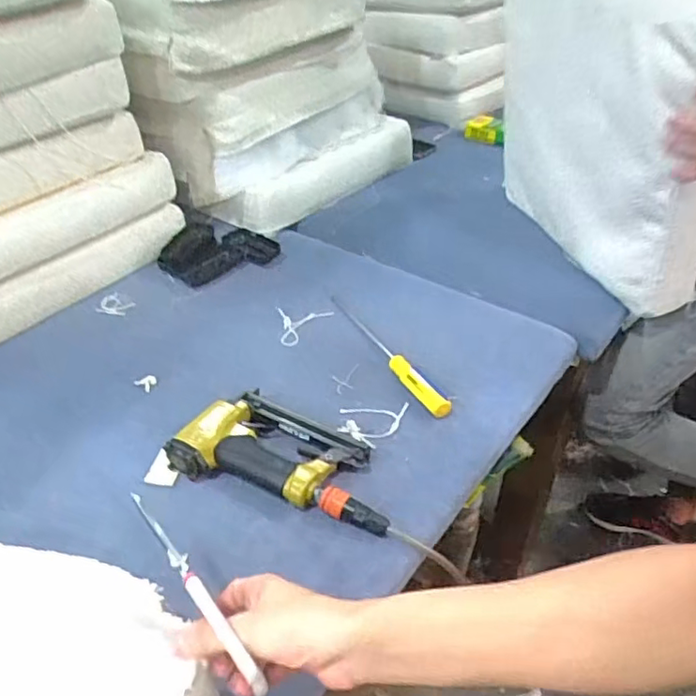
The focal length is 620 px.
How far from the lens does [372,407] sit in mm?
784

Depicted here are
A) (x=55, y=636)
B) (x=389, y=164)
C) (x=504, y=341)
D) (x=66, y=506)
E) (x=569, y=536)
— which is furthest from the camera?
(x=569, y=536)

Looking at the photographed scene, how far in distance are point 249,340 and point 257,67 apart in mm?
533

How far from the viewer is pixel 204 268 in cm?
103.0

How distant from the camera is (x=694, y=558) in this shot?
1.253 ft

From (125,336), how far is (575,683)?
74.0 centimetres

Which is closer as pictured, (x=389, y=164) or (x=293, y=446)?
(x=293, y=446)

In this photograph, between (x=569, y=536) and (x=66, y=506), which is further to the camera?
(x=569, y=536)

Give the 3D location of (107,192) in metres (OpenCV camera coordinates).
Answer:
(-0.377, -0.243, 0.984)

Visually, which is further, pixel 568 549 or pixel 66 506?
pixel 568 549

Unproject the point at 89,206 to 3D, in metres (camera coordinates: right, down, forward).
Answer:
(-0.400, -0.218, 0.972)

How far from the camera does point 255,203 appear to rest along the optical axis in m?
1.11

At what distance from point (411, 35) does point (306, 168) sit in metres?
0.67

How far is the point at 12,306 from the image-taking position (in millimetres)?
909

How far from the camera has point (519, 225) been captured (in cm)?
119.0

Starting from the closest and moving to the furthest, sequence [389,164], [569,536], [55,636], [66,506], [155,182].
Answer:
[55,636] < [66,506] < [155,182] < [389,164] < [569,536]

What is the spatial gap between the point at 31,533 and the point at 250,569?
0.802 ft

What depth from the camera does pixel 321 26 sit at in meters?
1.22

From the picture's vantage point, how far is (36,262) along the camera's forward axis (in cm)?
92.4

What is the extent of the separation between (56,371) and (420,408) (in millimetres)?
505

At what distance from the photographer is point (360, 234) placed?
45.45 inches

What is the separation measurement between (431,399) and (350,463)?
0.462 ft

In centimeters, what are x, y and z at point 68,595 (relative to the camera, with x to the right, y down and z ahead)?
(-22.6, 20.0, 49.7)
